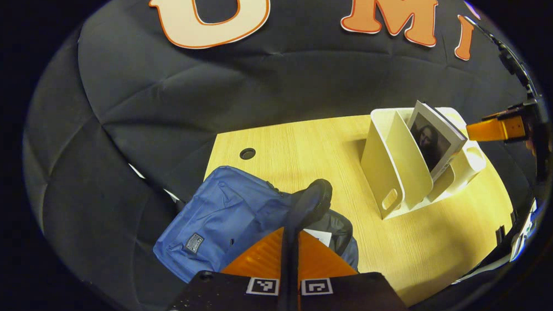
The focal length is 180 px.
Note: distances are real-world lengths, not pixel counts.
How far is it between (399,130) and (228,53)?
0.53 m

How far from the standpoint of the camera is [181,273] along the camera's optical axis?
0.23m

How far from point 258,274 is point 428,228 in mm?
508

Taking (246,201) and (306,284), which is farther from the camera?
(246,201)

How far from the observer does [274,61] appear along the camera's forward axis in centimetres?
43.1

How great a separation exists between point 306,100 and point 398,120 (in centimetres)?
30.9

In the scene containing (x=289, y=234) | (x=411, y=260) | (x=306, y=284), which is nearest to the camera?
(x=306, y=284)

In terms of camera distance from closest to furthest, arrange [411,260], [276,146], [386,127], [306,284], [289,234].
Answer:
[306,284] < [289,234] < [411,260] < [386,127] < [276,146]

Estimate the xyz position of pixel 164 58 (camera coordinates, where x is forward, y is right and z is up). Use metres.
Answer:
(0.364, -0.334, 0.320)

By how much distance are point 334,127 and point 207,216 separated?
550 mm

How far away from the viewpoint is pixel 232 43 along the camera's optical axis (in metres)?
0.37

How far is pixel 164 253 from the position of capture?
256mm

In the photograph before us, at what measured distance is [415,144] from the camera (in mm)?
331

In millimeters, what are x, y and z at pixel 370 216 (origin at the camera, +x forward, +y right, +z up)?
(387, 240, -178)

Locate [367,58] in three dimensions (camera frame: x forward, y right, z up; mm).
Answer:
(405, 267, 335)

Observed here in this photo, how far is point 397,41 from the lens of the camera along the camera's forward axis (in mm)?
329

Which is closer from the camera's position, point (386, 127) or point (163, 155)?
point (386, 127)

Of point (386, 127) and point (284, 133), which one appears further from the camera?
point (284, 133)

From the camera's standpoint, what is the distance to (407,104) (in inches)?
22.28

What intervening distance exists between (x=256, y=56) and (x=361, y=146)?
0.47m

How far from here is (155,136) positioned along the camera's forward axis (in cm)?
56.2

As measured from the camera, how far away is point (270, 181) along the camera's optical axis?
0.53 m

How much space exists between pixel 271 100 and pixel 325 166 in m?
0.30
